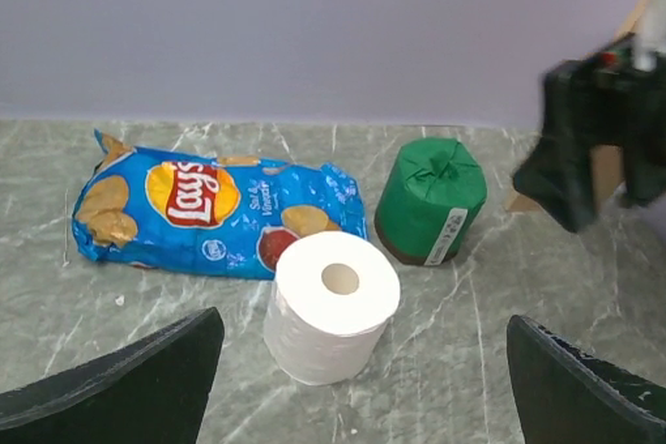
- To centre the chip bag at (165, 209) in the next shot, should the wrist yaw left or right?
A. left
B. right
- A
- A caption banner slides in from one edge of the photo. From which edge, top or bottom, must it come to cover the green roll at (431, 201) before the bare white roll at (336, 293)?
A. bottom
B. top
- B
